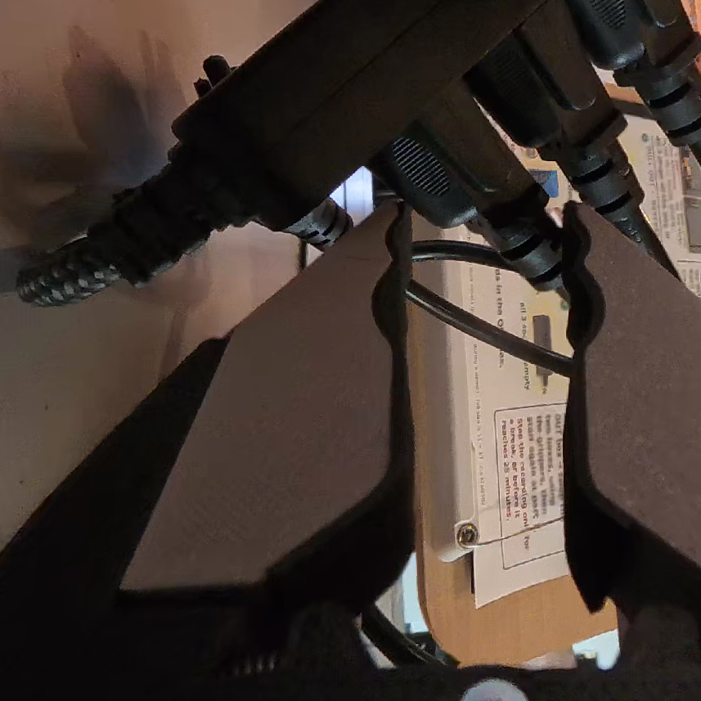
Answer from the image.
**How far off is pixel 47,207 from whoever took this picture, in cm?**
17.1 centimetres from the camera.

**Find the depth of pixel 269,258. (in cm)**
34.7 centimetres, roughly.

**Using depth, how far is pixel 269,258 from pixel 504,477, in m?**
Close to 0.168 metres.

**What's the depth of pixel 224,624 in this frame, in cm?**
Its depth is about 6.7 centimetres.

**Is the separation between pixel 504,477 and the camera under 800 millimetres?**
yes

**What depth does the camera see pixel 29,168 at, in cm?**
It's about 16.6 centimetres away.

